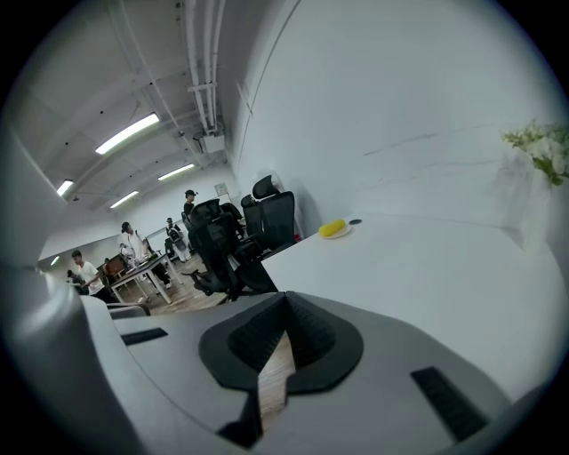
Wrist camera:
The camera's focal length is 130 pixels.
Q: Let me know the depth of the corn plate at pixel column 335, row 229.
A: Depth: 615 mm.
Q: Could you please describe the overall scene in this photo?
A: This is a wide, fisheye view of a bright indoor workspace with white walls, ceiling lights and exposed pipes. A white surface in front holds a yellow item on a small dish, with white flowers and green leaves at the right. Several people are standing or sitting near desks in the background.
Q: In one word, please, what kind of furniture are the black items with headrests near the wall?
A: Chairs
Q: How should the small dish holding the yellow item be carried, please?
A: Keep it level and move slowly.
